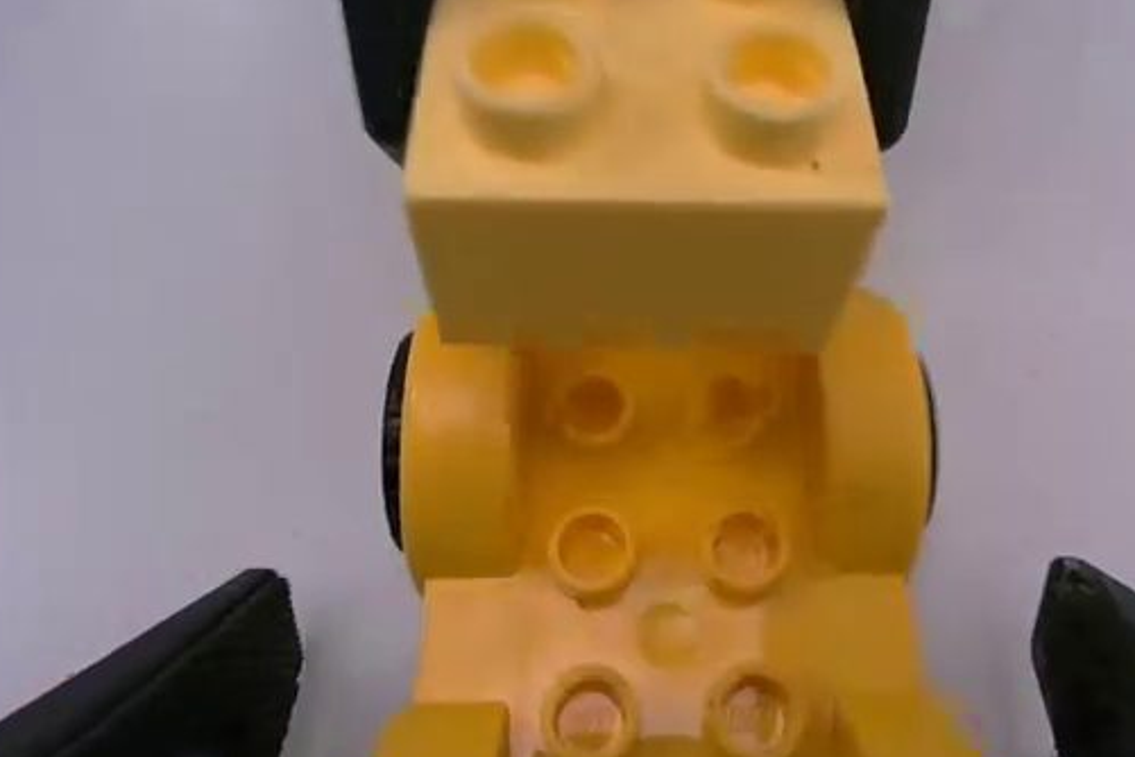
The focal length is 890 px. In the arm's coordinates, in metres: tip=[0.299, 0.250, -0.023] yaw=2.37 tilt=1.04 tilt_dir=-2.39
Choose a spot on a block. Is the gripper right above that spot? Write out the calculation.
Block: pixel (646, 159)
Where the gripper would land: (664, 615)
Offset right in the picture ≈ -0.005 m
Offset up in the picture ≈ 0.016 m
Picture right, in the arm's axes = (cos(yaw), sin(yaw)) = (cos(2.37), sin(2.37)) = (-0.717, 0.697)
Picture up, in the arm's axes = (-sin(yaw), cos(yaw)) = (-0.697, -0.717)
Move = offset right × picture right + offset up × picture up = -0.005 × (-0.717, 0.697) + 0.016 × (-0.697, -0.717) = (-0.008, -0.015) m
Target = tip + move = (0.299, 0.250) + (-0.008, -0.015) = (0.291, 0.235) m
Length of the move = √((-0.008)² + (-0.015)²) = 0.017 m
Lined up (within 0.02 m)? 0.017 < 0.02, so yes
